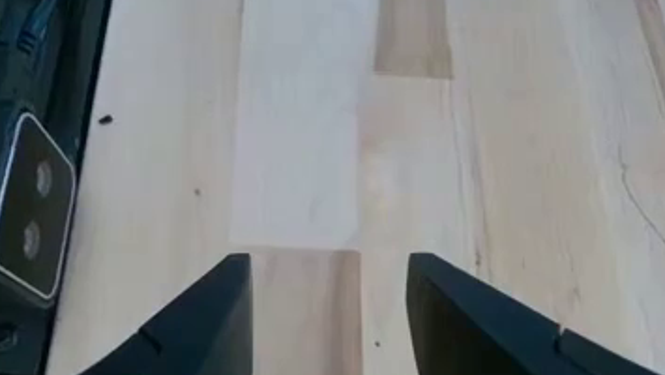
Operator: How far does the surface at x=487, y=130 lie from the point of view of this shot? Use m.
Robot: Depth: 0.229 meters.
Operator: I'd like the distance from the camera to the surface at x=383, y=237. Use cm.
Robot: Maybe 20.6 centimeters.
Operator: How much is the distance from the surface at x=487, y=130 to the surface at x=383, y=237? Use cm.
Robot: Around 6.0 centimeters.
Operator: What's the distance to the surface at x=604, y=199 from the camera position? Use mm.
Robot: 224 millimeters.
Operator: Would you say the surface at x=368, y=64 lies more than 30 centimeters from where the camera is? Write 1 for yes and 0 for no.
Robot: 0
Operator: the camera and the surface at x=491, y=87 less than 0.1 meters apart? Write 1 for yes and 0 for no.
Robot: 0
